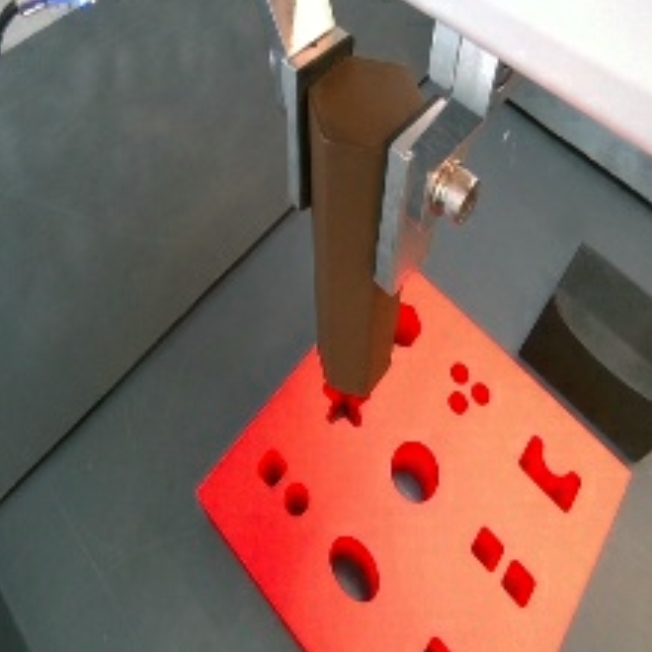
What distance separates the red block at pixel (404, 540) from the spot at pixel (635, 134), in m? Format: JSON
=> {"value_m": 0.286}
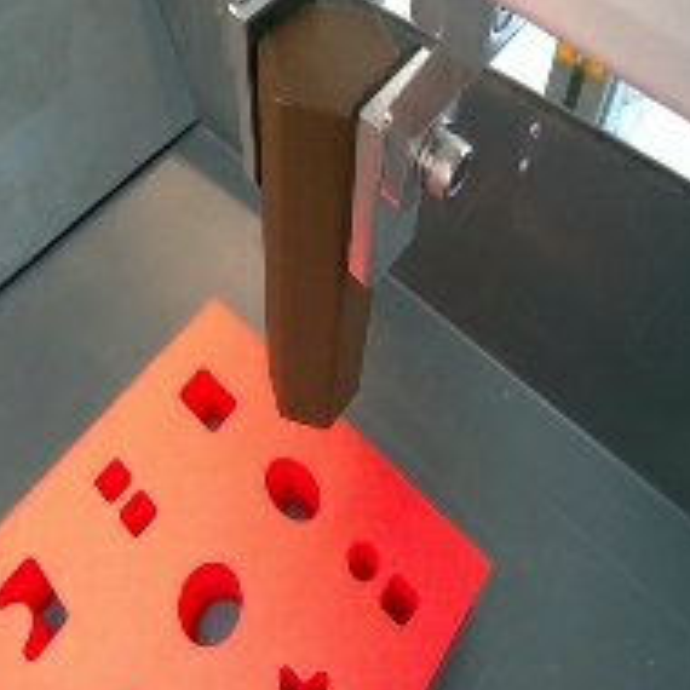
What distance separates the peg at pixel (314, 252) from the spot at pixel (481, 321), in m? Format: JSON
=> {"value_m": 0.320}
